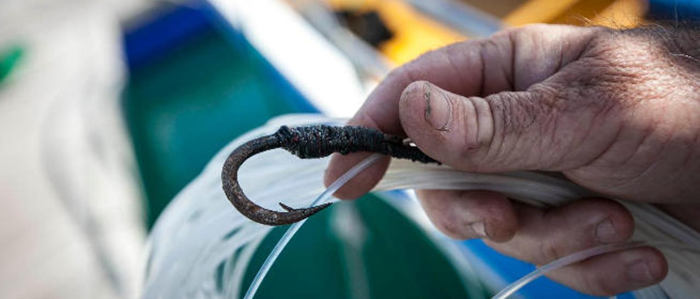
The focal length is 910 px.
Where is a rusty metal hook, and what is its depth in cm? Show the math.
Pixel: (307, 150)
Edge pixels: (223, 188), (400, 137)
Apparent size = √((400 - 223)² + (188 - 137)²) = 184 px
Real size ≈ 5.8 cm
Distance from the camera = focal length × real size / apparent size = 910 × 5.8 / 184 = 28.7 cm
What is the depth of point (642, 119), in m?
0.312
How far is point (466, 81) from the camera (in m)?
0.362
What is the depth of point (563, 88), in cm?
31.5
